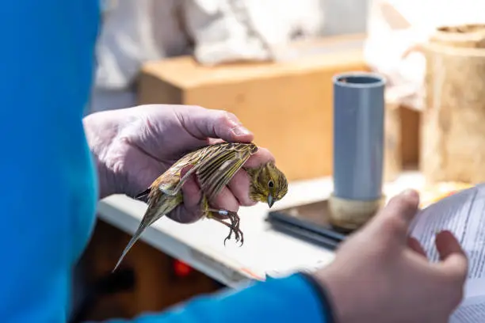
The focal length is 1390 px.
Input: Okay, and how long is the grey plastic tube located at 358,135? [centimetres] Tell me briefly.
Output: I'd guess 17 cm.
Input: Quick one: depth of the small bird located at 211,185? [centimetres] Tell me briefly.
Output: Estimated at 129 cm.
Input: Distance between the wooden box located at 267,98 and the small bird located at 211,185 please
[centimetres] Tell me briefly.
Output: Somewhere around 71 cm.
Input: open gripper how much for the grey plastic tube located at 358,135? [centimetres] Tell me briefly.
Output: Probably around 6 cm.
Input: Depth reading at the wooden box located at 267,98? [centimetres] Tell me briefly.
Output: Roughly 199 cm from the viewpoint.
